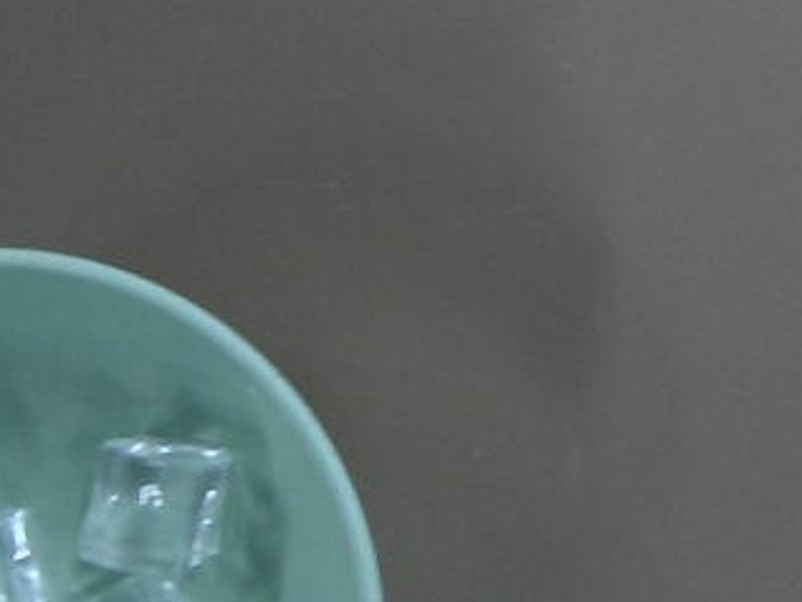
What would you say the width of the ice at pixel <158, 486> is?
Answer:
Probably around 1.0 in.
From where this photo was taken, how far away is the ice at pixel <158, 486>?
Answer:
I'd estimate 9.6 in.
